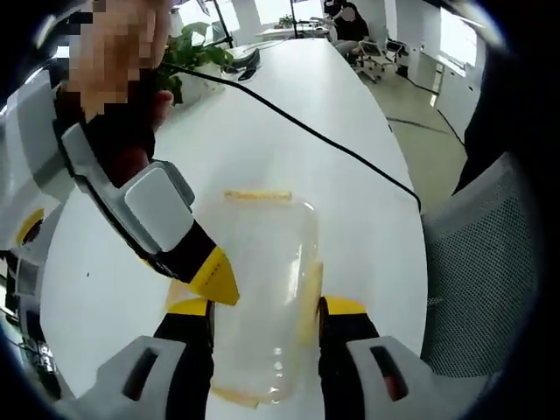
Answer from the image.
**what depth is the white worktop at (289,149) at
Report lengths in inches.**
Approx. 11.7 in

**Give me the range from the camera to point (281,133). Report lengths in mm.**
Approx. 322 mm

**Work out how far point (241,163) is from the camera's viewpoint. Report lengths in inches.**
Approx. 11.7 in

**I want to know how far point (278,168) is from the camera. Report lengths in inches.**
Approx. 11.0 in

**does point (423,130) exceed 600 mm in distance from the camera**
Yes

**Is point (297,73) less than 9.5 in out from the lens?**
No

